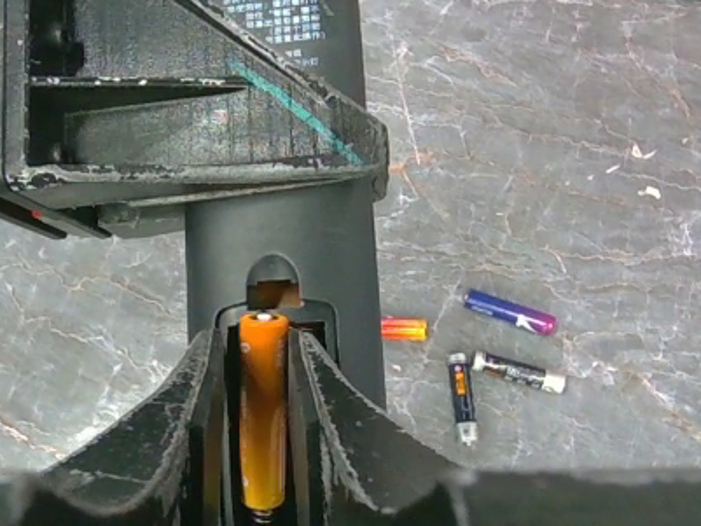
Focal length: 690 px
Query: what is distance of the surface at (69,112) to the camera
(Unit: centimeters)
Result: 15.4cm
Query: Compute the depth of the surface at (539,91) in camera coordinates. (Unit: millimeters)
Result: 407mm
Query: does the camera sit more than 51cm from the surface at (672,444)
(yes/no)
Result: no
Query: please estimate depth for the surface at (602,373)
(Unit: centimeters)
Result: 34.4cm
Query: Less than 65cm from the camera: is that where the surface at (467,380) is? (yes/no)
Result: yes
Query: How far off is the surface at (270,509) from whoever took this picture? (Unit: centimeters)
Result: 14.8cm
